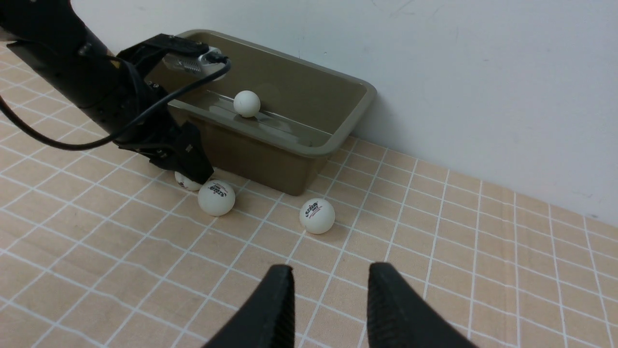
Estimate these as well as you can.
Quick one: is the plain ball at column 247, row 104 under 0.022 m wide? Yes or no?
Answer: no
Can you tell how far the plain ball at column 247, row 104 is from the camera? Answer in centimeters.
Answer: 64.7
